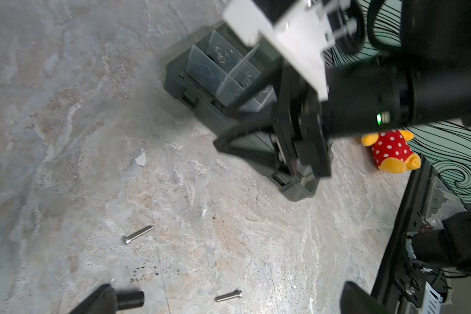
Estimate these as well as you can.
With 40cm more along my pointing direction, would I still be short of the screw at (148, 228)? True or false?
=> false
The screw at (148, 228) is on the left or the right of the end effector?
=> left
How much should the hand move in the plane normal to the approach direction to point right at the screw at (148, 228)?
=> 10.1cm left and 12.0cm down
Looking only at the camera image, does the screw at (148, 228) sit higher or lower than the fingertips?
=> higher
